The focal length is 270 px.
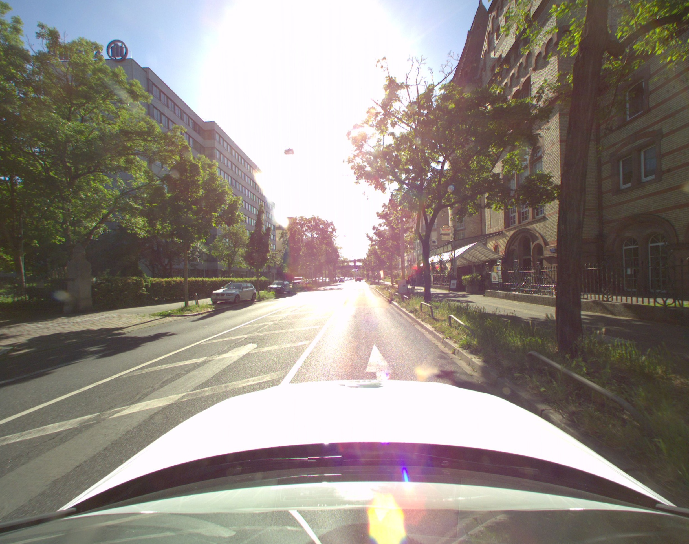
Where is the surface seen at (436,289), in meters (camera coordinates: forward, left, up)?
(23.72, -8.11, -1.55)

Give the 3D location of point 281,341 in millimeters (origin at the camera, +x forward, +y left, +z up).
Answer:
(6638, 1514, -1655)

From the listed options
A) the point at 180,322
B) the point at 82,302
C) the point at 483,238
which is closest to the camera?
the point at 180,322

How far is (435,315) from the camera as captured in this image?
8879 mm

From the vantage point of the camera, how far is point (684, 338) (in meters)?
4.56

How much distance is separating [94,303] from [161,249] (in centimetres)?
2588

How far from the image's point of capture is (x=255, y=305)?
18.0 meters

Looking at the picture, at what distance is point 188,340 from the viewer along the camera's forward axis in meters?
7.36

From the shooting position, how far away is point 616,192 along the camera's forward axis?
42.7 ft

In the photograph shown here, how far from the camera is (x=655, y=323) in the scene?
19.1 ft

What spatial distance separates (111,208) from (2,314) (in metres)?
6.11

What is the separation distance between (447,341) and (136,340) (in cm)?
828

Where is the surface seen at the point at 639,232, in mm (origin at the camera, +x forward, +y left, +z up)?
(12121, -13748, 1808)

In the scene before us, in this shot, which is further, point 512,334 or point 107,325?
point 107,325

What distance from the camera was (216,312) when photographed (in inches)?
580

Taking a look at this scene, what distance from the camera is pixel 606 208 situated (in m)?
13.6

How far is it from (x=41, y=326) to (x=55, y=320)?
1.85m

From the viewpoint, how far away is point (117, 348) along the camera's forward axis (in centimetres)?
688

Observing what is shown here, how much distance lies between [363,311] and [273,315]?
4101 mm

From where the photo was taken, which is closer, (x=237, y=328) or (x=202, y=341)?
(x=202, y=341)

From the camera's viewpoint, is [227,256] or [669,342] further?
[227,256]

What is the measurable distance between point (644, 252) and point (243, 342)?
56.5ft

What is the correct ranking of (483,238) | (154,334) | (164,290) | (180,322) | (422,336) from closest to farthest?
(422,336)
(154,334)
(180,322)
(164,290)
(483,238)
